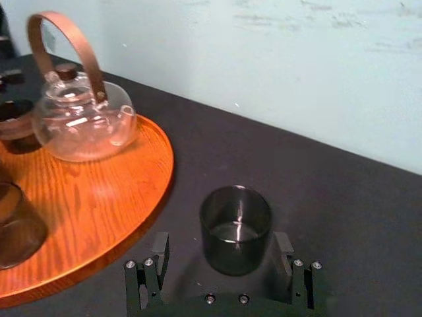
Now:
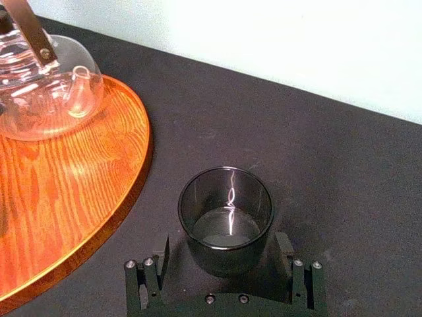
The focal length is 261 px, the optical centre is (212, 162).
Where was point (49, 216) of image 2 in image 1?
[89, 221]
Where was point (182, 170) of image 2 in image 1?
[199, 192]
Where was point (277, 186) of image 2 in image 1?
[276, 209]
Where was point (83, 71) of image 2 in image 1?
[128, 110]
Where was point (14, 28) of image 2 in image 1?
[78, 75]
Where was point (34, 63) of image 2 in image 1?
[90, 101]
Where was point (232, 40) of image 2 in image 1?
[243, 92]
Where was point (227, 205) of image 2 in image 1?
[236, 220]
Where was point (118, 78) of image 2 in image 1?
[148, 117]
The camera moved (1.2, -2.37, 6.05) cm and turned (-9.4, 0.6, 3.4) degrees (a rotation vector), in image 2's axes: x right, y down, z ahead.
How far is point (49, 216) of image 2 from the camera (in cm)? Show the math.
In image 1: (89, 221)
Lens distortion: small
Without the rotation = (89, 221) rotated by (9.4, -0.6, -3.4) degrees = (91, 184)
Disparity in x = 91 - 49 = 42 px
Pixels from centre = 91 - 212 = -121 px
Depth = (focal length * move right - pixels from centre * move ahead) / disparity = (261 * 1.2 - (-121) * 6.05) / 42 = (313.2 - (-732.05)) / 42 = 1045.25 / 42 = 24.9 cm
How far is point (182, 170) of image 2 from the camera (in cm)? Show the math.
In image 1: (199, 192)
Lens distortion: small
Without the rotation = (199, 192) rotated by (9.4, -0.6, -3.4) degrees = (197, 150)
Disparity in y = 150 - 170 = -20 px
Pixels from centre = 150 - 162 = -12 px
Depth = (focal length * move down - pixels from centre * move ahead) / disparity = (261 * (-2.37) - (-12) * 6.05) / (-20) = (-618.57 - (-72.6)) / (-20) = -545.97 / (-20) = 27.3 cm
